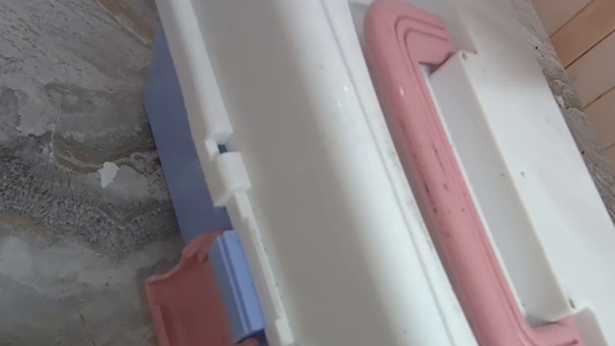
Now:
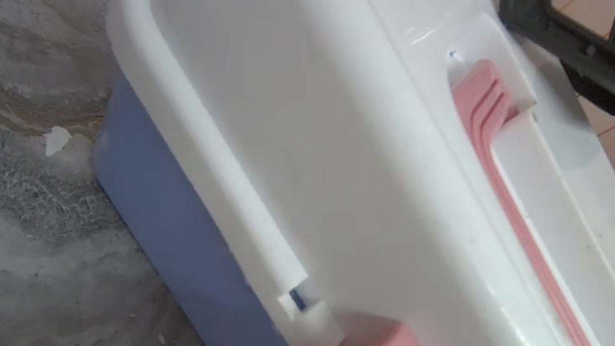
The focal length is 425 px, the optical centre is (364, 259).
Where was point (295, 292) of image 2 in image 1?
moved
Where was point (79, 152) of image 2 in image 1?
[126, 180]
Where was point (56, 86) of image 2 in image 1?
[102, 128]
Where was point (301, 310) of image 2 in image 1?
moved
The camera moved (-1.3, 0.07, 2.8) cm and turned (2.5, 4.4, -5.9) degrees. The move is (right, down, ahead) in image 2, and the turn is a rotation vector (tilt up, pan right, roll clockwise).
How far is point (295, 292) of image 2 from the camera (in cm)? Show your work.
In image 1: it moved, so can't triangulate
Depth: about 11.5 cm
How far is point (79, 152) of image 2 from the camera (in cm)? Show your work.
In image 1: (126, 180)
Lens distortion: small, but non-square pixels can throw off triangulation
Depth: about 16.4 cm
